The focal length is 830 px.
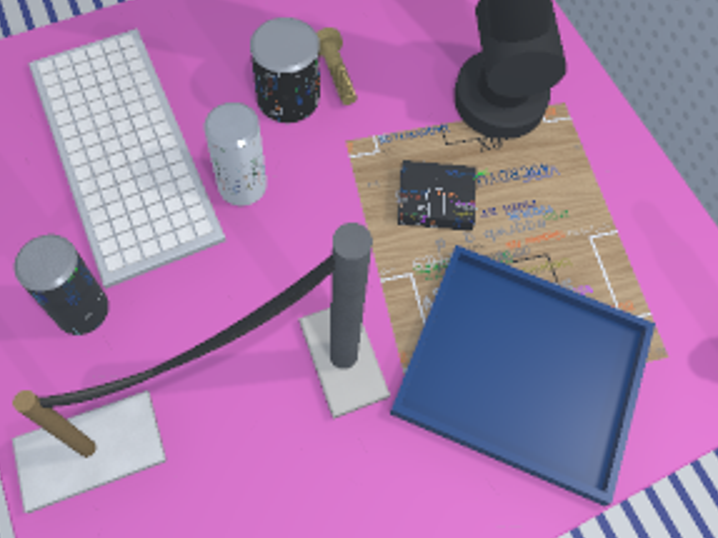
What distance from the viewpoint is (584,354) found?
2.828 feet

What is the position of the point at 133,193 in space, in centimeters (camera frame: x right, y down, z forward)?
(-24.2, -8.2, 89.6)

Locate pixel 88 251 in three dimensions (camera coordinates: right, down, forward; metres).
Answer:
(-0.283, -0.021, 0.887)

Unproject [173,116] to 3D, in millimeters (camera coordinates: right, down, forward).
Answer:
(-211, -175, 937)

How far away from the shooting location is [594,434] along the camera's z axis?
833 mm

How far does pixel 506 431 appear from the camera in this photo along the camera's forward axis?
83.1 cm

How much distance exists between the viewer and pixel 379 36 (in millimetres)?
1006

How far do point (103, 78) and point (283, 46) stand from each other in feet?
0.760

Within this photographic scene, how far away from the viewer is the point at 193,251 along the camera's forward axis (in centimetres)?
88.3

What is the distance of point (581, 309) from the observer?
880mm

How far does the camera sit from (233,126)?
79.6cm

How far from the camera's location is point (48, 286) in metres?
0.733

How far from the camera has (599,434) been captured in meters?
0.833
